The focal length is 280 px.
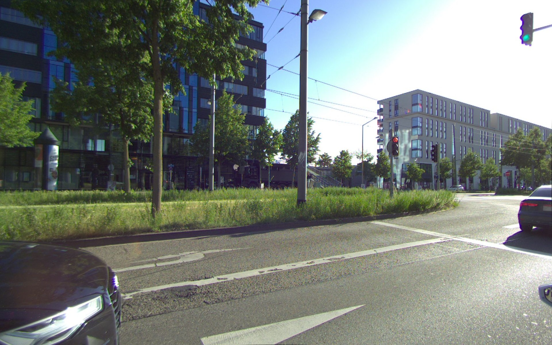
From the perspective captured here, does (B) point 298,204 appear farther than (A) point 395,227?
Yes

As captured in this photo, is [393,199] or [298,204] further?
[393,199]

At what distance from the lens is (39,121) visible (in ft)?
113

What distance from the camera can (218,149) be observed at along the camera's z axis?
32.2 metres

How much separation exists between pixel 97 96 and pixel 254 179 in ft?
73.4

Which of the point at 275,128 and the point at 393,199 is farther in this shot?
the point at 275,128

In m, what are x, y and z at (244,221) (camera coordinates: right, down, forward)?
(-0.97, 1.29, 8.05)

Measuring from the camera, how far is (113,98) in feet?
51.7

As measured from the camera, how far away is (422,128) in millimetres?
75257

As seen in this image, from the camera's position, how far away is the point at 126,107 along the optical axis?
53.2ft

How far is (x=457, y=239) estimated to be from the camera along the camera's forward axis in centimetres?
698

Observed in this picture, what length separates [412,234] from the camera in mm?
7622

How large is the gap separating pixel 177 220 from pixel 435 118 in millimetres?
86461

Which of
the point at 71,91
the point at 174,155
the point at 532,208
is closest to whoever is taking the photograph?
the point at 532,208

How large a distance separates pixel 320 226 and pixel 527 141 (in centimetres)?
6125

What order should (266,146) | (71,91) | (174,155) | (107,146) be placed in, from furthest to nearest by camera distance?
(174,155)
(107,146)
(266,146)
(71,91)

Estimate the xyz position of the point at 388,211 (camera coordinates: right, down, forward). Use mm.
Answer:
(4326, 1397, 11079)

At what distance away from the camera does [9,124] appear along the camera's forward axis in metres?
22.5

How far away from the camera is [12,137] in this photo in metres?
22.2

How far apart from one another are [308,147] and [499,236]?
2997cm

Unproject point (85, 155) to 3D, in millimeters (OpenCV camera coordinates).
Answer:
(-28017, -2721, 41110)

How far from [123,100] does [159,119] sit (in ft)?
43.9

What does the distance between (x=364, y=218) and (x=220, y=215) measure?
5018 millimetres
